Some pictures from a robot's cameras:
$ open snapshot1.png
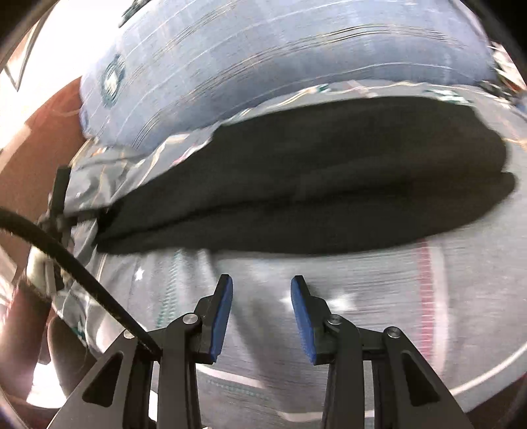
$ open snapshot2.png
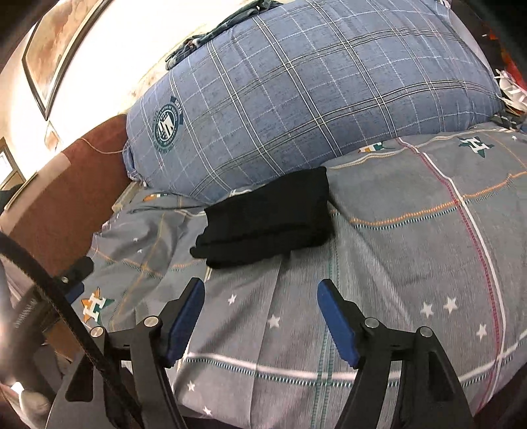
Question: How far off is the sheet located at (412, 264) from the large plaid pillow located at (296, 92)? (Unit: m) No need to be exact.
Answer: About 0.42 meters, straight-line.

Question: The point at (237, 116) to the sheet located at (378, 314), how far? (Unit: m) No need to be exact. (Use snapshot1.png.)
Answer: Roughly 0.39 meters.

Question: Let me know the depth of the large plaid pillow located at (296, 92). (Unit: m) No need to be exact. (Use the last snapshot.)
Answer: About 0.39 meters.

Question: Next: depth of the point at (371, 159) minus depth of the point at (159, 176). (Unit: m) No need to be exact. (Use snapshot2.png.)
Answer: Just about -0.22 meters.

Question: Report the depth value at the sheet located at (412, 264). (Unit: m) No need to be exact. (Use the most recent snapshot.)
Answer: Approximately 0.17 meters.

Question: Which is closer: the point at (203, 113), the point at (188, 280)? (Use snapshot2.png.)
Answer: Pretty sure it's the point at (188, 280).

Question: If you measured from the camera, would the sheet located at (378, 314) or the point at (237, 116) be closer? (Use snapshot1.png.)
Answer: The sheet located at (378, 314) is nearer the lens.

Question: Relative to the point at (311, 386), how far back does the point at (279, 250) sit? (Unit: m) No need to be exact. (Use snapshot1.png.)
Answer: Just about 0.06 meters.

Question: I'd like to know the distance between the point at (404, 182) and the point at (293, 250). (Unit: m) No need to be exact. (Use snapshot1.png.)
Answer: The distance is about 0.11 meters.

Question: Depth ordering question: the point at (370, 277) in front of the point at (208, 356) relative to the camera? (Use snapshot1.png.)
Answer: no

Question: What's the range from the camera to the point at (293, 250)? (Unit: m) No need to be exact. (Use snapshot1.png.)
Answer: It's roughly 0.15 meters from the lens.

